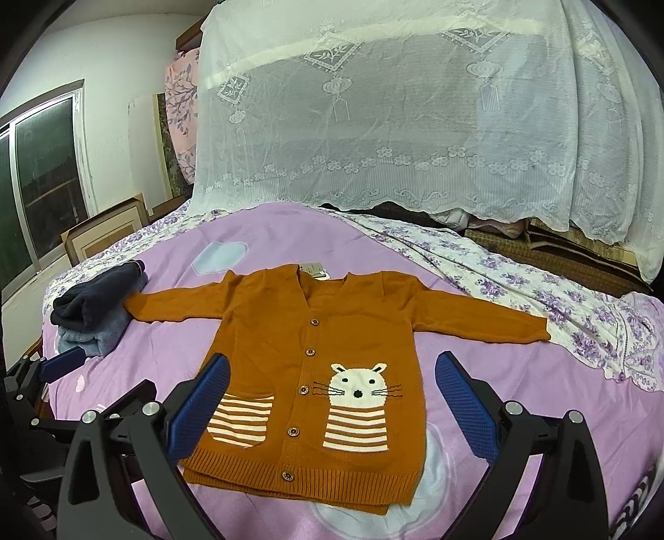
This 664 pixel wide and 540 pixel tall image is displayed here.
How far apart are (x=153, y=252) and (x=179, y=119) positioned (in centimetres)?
117.7

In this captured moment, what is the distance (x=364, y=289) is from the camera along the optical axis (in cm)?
47.7

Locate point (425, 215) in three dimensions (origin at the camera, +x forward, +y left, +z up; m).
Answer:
(0.727, -0.279, 0.205)

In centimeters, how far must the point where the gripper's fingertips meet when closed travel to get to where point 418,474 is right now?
19.3

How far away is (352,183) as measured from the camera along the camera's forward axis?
0.801m

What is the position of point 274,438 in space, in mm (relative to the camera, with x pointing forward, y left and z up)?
(247, 68, -176)

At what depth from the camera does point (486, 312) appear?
406mm

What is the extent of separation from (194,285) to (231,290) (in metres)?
0.126

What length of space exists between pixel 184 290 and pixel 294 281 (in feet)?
0.831

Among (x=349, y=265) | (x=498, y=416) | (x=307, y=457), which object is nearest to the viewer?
(x=498, y=416)

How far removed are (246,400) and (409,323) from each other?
0.876ft

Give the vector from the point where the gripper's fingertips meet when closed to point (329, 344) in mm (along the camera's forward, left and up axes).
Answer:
(243, 8, -54)

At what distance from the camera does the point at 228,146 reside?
2.997 ft

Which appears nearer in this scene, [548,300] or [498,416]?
[498,416]

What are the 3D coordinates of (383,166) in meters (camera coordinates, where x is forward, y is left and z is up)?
(0.719, -0.150, 0.356)

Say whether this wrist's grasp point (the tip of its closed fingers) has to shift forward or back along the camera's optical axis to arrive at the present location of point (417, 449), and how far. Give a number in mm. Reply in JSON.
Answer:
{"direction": "forward", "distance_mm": 93}

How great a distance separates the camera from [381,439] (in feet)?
0.791

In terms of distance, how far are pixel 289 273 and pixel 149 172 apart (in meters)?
1.637

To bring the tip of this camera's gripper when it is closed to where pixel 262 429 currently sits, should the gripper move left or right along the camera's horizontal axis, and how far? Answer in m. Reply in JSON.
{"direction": "left", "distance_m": 0.084}

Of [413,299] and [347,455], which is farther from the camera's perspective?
[413,299]

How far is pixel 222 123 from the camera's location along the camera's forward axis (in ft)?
2.841

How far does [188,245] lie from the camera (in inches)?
27.58

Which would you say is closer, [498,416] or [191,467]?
[498,416]

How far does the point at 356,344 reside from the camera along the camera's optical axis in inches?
14.57

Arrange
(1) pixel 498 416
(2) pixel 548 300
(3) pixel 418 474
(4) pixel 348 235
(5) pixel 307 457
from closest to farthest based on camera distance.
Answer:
(1) pixel 498 416
(3) pixel 418 474
(5) pixel 307 457
(2) pixel 548 300
(4) pixel 348 235

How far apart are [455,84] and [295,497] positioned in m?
0.871

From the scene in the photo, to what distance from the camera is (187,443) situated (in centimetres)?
6.5
